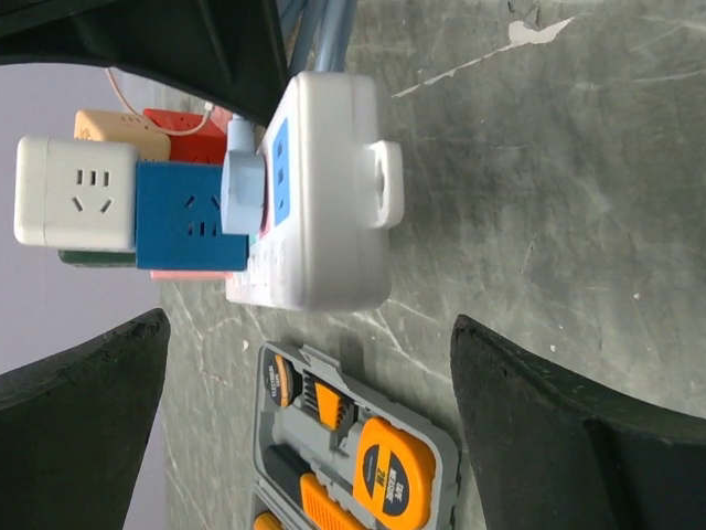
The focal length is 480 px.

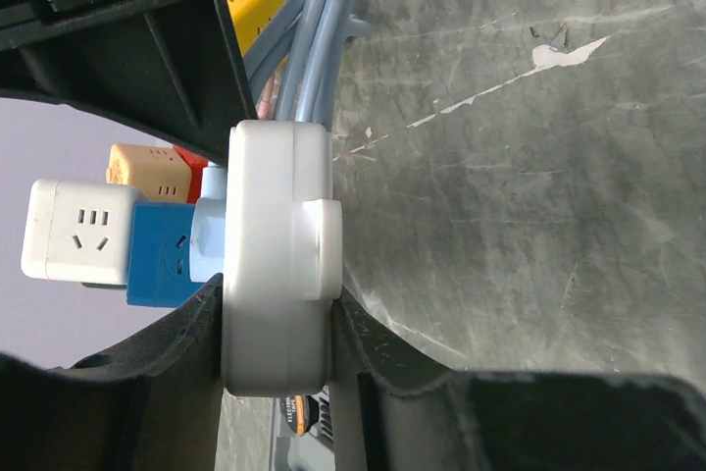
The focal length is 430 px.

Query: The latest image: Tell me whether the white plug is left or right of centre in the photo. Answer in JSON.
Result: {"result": "left"}
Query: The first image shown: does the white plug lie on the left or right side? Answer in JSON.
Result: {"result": "left"}
